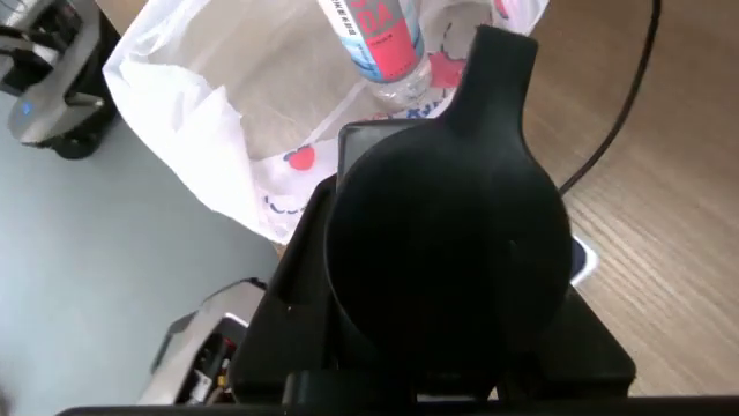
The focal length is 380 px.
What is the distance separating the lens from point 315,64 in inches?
14.98

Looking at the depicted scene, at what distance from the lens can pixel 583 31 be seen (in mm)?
293

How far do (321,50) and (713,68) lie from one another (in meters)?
0.32

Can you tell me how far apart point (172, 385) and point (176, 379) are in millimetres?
20

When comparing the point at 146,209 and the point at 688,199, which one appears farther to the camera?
the point at 146,209

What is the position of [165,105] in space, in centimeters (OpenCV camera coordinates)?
(-15.4, -7.6, 28.0)

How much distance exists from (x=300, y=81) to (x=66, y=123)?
136.3 centimetres

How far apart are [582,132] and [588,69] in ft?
0.17

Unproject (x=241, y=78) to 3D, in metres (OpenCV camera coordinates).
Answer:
(-0.137, -0.138, 0.400)

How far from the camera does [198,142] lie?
0.864 feet

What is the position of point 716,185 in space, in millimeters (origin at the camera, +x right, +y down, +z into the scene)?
(223, -13, 238)

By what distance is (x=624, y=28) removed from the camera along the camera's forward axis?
0.28 metres

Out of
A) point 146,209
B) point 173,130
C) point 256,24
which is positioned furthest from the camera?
point 146,209

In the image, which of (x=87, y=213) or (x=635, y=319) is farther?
(x=87, y=213)

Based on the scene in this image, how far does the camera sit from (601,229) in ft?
0.84

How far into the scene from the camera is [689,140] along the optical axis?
0.25m

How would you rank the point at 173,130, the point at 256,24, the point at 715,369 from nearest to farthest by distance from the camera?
1. the point at 715,369
2. the point at 173,130
3. the point at 256,24

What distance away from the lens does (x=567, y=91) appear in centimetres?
28.7

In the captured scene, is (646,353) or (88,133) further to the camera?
(88,133)

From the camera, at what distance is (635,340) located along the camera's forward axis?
0.766 feet

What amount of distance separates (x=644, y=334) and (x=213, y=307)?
3.229 ft

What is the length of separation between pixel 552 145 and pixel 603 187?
0.05 metres

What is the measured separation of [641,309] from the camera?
236 mm
